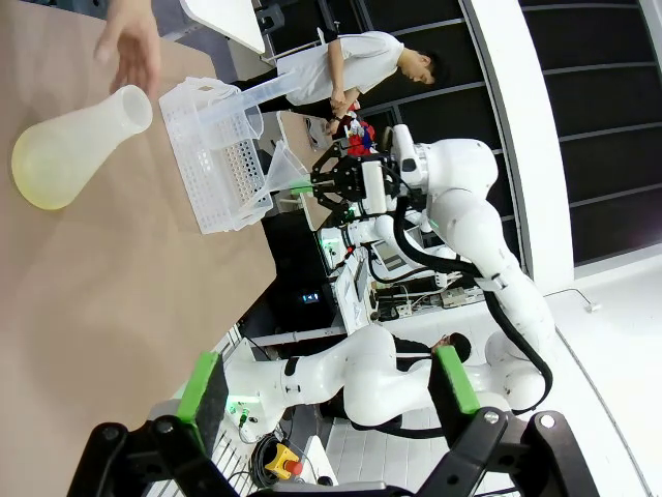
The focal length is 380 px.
The estimated distance from the solutions at (36, 181) to the flask at (78, 145) is 73mm.
As the crow flies, the point at (551, 265) to the point at (179, 344) is 4622mm.
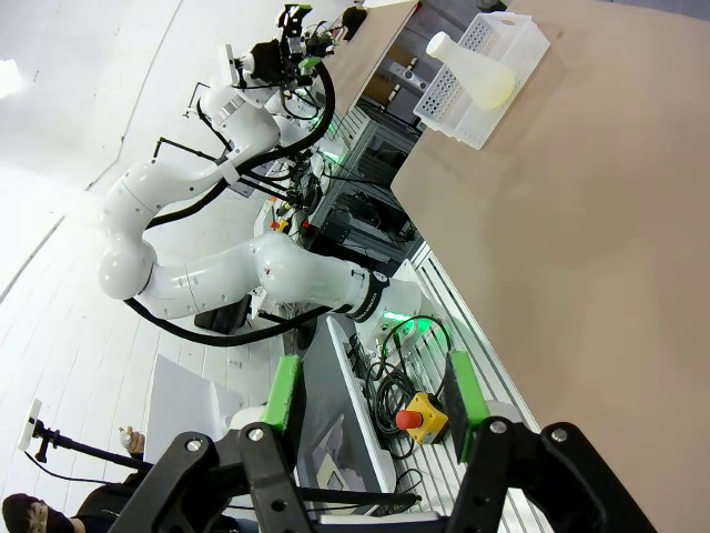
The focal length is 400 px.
The estimated distance from the white perforated basket at (525, 33) to the point at (348, 348) is 880mm.
As the crow flies, the point at (399, 19) to the translucent conical flask at (474, 72) is 1134mm.
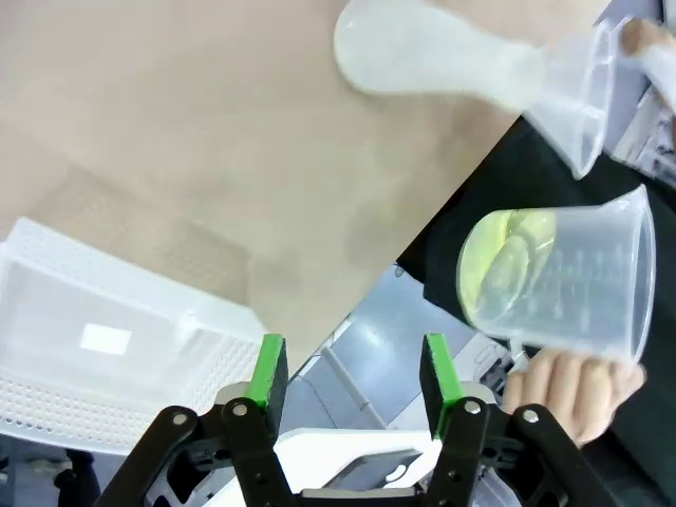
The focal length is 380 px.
The estimated distance from the point at (349, 480) to the point at (279, 81) is 963mm.
As the crow flies, the point at (393, 349) to the point at (213, 207) is 2243mm.
